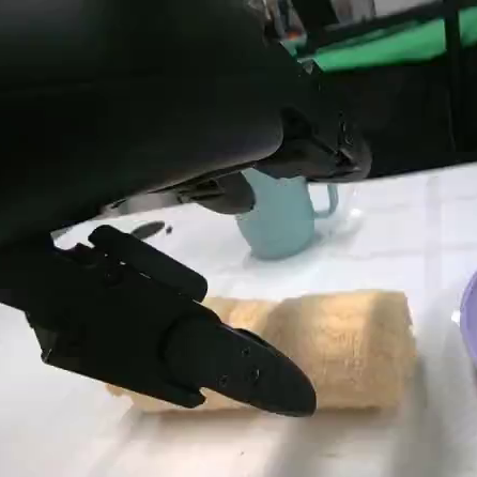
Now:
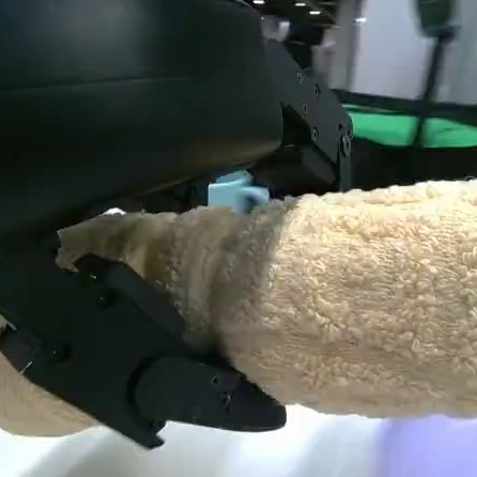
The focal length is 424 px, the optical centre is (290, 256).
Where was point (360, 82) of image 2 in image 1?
[383, 2]
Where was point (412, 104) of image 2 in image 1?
[441, 4]
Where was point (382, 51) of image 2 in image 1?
out of view
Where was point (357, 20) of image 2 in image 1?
out of view
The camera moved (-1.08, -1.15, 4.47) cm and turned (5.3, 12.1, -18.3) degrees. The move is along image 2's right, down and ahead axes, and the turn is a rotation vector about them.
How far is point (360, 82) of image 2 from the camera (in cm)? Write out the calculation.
Match in image 1: (383, 2)
Lens distortion: small
Without the rotation = (383, 2) rotated by (-5.3, -12.1, 18.3) degrees = (354, 85)
Parallax in x = 354 - 360 = -6 px, too small to triangulate
Estimated depth: about 161.3 cm
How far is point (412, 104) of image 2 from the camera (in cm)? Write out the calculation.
Match in image 1: (441, 4)
Lens distortion: too large to triangulate
Estimated depth: about 109.1 cm
